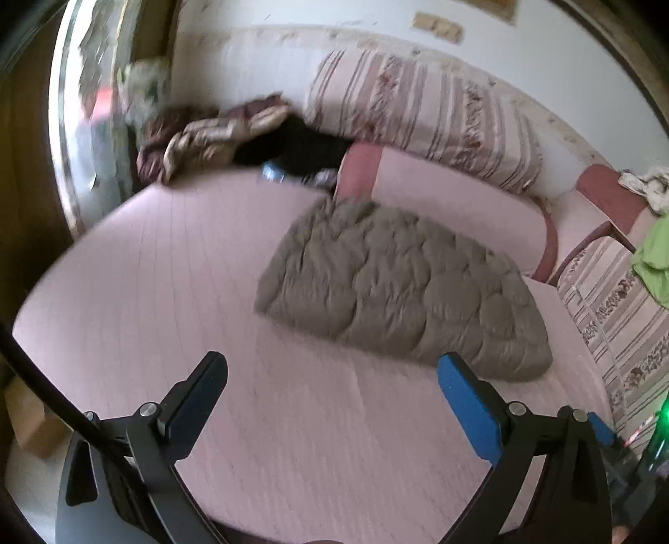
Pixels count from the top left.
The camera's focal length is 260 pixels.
Q1. How far back from the surface at 461,401 is the surface at 225,443 along the optical axis in cm?
A1. Around 15.1 centimeters deeper.

Q2. how far away is the surface at 130,301 from the camera in this shot
Give it in cm.
A2. It's 31.5 centimeters away.

Q3. What's the distance from my viewpoint to the surface at 143,175 in cm?
A3. Around 57.3 centimeters.

Q4. At what distance from the camera does the surface at 203,299 appear in cm?
A4. I'd estimate 37.3 centimeters.

Q5. is the surface at 537,396 more distant from the lens than the surface at 369,173
A5. no

